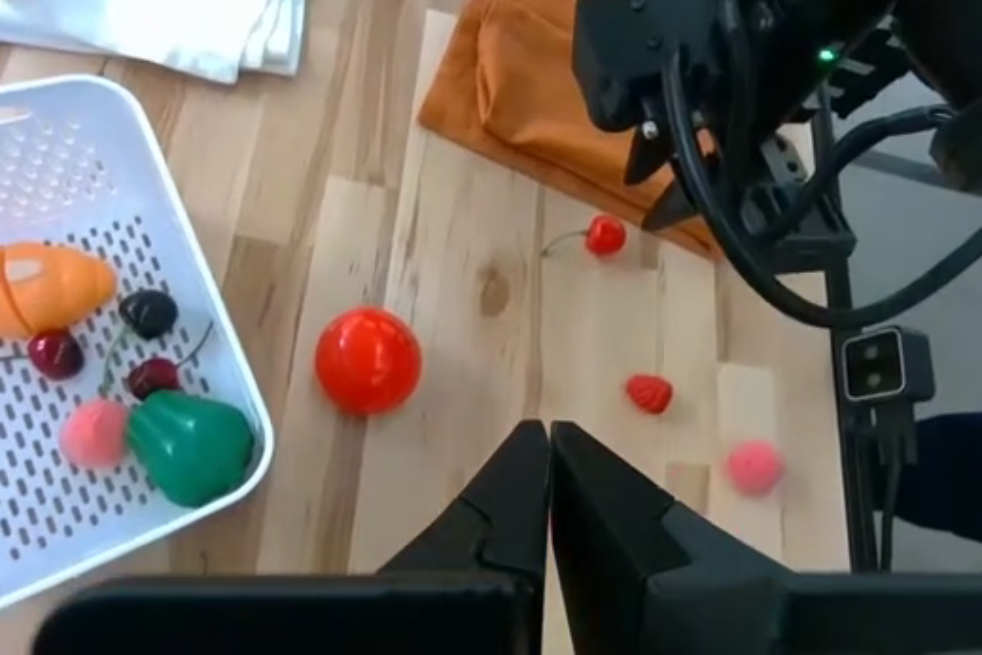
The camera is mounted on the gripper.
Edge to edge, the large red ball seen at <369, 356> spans 0.053 metres.
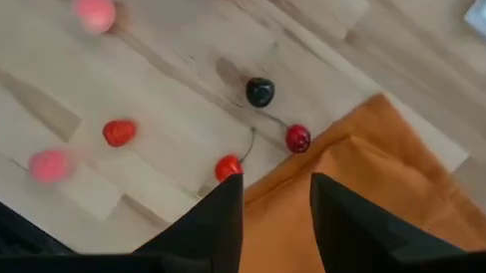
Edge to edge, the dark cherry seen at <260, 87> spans 0.021 metres.
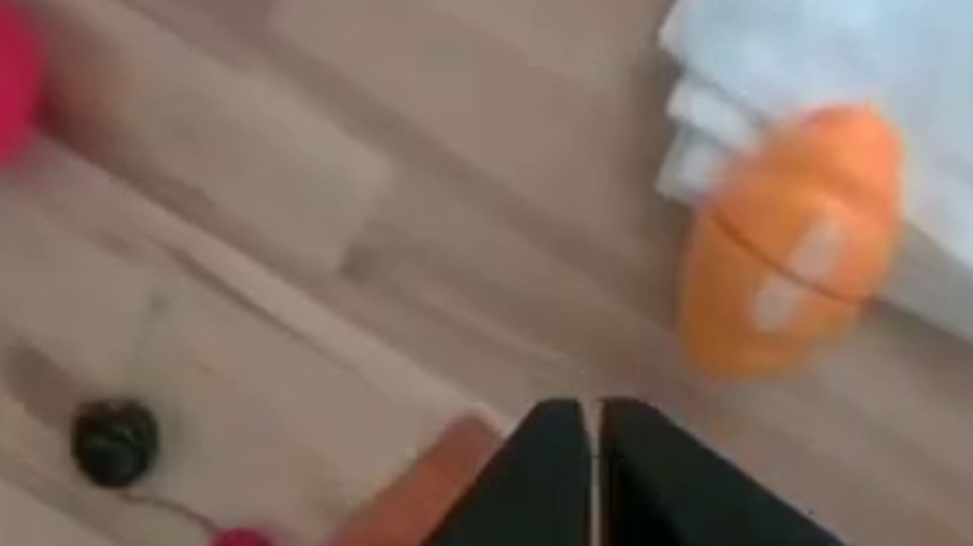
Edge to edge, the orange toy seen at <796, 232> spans 0.046 metres.
